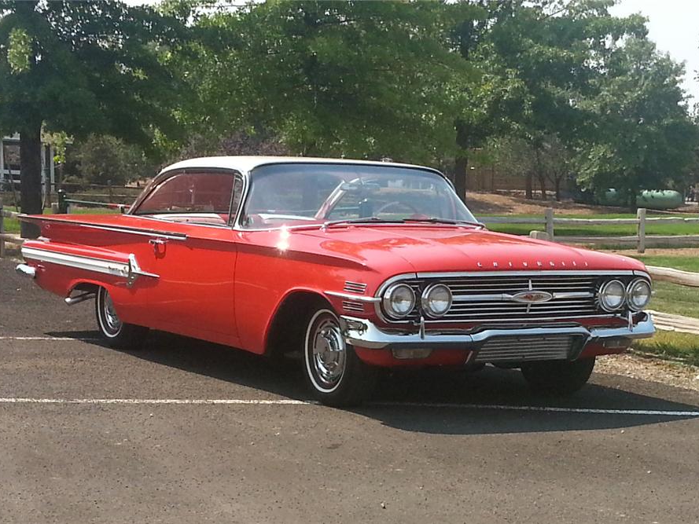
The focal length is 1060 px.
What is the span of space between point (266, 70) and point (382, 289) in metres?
14.0

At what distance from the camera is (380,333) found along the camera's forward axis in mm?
6148

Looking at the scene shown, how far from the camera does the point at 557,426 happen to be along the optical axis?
6312 millimetres

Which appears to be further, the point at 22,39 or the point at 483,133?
the point at 483,133

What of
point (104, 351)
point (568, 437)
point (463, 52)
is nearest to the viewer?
point (568, 437)

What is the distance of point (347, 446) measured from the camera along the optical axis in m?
5.68

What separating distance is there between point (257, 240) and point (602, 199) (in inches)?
2073

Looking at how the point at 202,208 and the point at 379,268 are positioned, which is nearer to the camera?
the point at 379,268

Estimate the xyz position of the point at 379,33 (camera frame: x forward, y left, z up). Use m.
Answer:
(19.78, -0.56, 4.26)

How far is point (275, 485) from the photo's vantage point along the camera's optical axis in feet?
16.2

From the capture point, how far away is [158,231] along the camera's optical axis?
8.14 metres

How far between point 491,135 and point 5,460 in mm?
27612

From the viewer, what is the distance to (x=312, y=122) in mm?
18867

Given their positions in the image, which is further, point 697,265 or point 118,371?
point 697,265

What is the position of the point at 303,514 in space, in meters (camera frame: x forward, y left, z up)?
(4.51, 0.20, -1.08)

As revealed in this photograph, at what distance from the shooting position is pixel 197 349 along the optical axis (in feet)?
29.4

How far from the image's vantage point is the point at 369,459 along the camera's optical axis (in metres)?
5.42

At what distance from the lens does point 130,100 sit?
18.5 meters

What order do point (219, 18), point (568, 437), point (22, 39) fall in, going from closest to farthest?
1. point (568, 437)
2. point (22, 39)
3. point (219, 18)

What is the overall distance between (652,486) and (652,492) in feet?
0.32

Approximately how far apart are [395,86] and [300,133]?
2.05 meters

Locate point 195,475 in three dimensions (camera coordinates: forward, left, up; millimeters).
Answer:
(5060, 736, -1021)

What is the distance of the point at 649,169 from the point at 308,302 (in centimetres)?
5065
